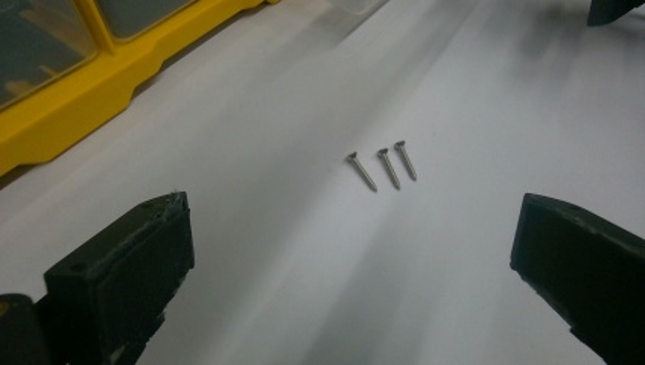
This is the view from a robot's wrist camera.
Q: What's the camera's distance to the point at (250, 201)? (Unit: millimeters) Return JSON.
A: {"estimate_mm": 167}
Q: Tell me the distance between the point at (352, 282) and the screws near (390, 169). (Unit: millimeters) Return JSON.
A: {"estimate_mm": 69}
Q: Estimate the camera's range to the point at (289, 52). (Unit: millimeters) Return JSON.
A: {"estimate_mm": 235}
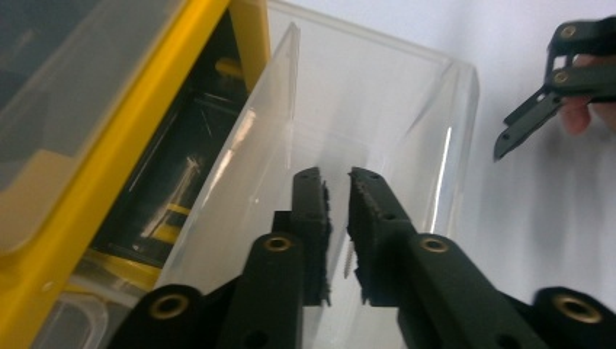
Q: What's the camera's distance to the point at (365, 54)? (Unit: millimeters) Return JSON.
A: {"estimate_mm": 136}
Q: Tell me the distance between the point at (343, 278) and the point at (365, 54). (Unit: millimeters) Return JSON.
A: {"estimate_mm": 127}
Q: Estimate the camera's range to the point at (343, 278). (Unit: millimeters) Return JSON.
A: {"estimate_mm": 191}
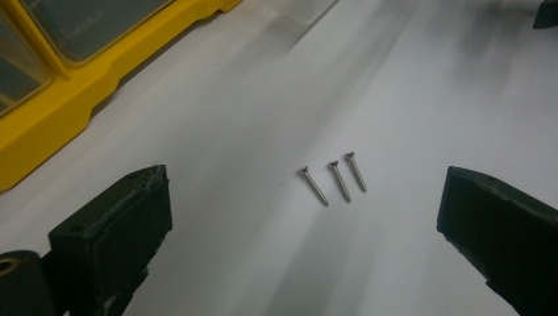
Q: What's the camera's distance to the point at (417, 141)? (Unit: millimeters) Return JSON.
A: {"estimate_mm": 190}
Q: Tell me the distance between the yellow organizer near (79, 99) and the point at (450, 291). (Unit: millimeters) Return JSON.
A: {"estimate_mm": 219}
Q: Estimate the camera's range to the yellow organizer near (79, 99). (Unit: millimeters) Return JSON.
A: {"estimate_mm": 155}
